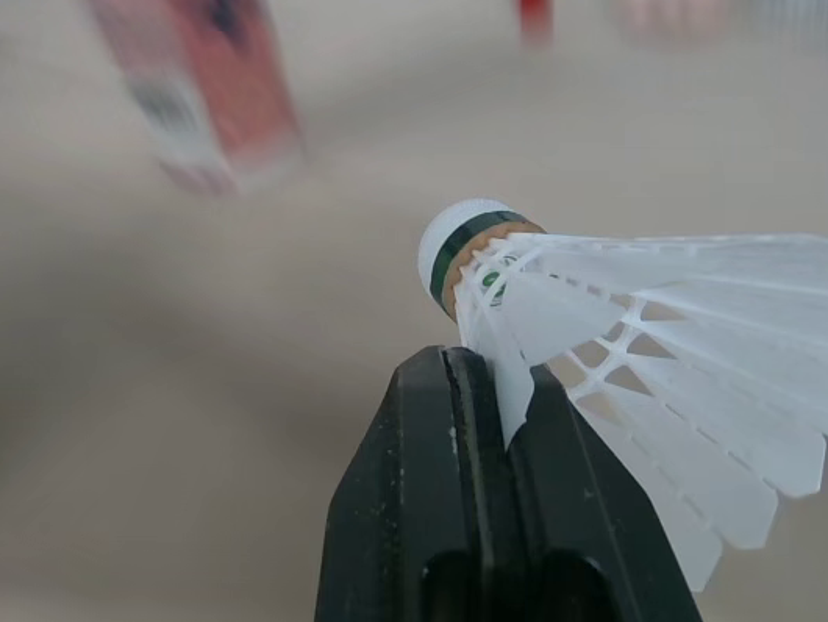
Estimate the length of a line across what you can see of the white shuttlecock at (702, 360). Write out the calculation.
Real size ≈ 7.7 cm
Opposite edges: (498, 201), (824, 456)
Size in pixels = √((824 − 498)² + (456 − 201)²) = 414 px
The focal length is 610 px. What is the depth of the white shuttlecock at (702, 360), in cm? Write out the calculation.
Depth = focal length × real size ÷ size in pixels = 610 × 7.7 ÷ 414 = 11.3 cm
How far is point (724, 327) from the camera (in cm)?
10.7
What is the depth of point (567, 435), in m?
0.067
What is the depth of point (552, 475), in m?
0.062
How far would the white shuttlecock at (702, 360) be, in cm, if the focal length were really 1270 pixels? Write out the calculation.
Depth = focal length × real size ÷ size in pixels = 1270 × 7.7 ÷ 414 = 23.6 cm
